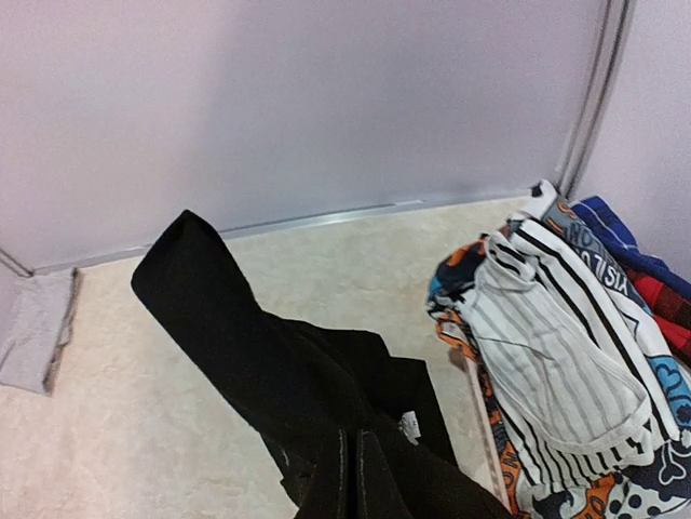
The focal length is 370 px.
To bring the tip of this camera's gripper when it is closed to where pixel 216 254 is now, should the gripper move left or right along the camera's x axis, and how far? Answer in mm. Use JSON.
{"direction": "left", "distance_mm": 51}

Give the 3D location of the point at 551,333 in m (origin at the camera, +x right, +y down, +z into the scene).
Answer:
(0.170, 0.063, 0.271)

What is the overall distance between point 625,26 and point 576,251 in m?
0.309

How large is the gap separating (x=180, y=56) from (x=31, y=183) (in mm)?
388

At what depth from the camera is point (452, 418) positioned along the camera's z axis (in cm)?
38.8

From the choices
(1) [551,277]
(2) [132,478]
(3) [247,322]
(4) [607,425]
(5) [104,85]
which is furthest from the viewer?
(2) [132,478]

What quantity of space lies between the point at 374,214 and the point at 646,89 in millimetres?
426

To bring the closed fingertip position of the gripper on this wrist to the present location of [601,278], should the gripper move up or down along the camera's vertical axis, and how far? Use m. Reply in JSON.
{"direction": "up", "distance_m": 0.038}

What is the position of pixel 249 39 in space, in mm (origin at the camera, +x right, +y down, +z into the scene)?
(-105, -235, 340)

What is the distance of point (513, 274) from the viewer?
0.981 feet

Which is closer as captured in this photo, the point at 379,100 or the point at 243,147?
the point at 379,100

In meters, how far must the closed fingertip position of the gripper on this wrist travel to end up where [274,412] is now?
0.026

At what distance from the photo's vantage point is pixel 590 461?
0.217 metres

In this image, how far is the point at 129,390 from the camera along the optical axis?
1.546 ft

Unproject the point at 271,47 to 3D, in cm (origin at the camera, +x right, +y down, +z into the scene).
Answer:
(-8.2, -22.9, 35.1)

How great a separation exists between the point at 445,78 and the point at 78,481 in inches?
30.65

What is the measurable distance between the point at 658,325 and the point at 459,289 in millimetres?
200

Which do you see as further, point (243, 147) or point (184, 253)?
point (243, 147)

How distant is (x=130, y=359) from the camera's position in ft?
1.642

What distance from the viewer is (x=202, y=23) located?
316 millimetres

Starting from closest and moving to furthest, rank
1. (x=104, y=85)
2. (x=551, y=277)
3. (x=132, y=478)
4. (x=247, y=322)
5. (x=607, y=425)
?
(x=247, y=322), (x=607, y=425), (x=551, y=277), (x=104, y=85), (x=132, y=478)

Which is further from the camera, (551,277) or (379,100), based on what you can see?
(379,100)

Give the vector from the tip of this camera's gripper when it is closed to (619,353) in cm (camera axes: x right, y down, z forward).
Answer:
(18.9, 1.4, 11.0)

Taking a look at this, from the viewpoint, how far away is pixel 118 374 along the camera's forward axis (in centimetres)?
49.0

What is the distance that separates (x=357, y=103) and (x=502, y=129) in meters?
0.202

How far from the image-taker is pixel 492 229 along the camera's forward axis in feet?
1.690

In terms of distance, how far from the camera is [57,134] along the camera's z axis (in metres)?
0.400
